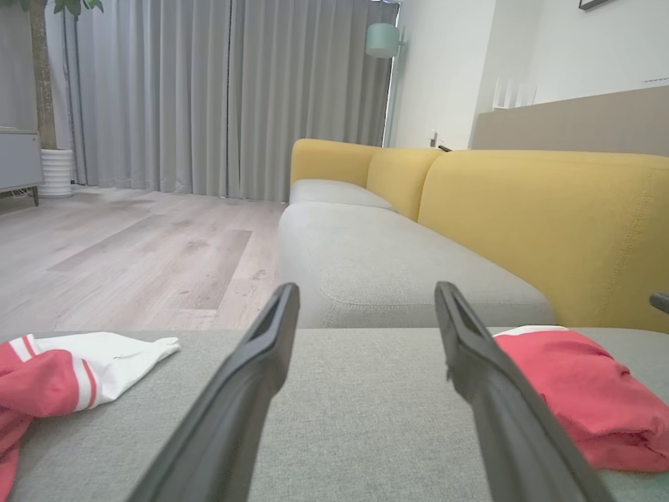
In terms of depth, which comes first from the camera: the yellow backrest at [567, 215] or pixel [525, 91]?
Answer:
the yellow backrest at [567, 215]
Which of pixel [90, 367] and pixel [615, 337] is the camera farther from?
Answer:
pixel [615, 337]
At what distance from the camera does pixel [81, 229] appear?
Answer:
206.1 cm
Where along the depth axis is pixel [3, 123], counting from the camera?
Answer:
251.3 cm
